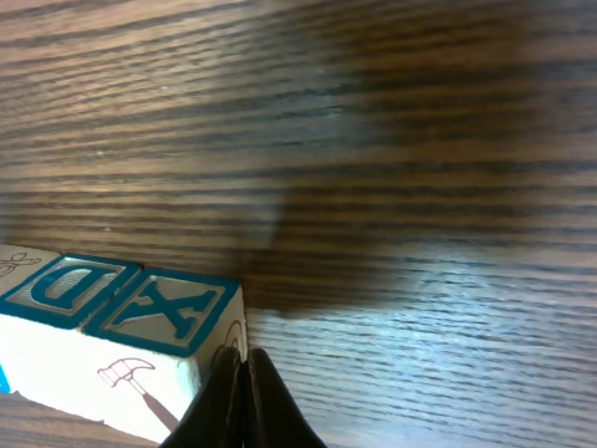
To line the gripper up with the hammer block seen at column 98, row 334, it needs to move 0.032 metres left.
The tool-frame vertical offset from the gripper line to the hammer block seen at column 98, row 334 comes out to 0.011 metres up.
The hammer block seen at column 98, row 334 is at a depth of 0.090 metres.
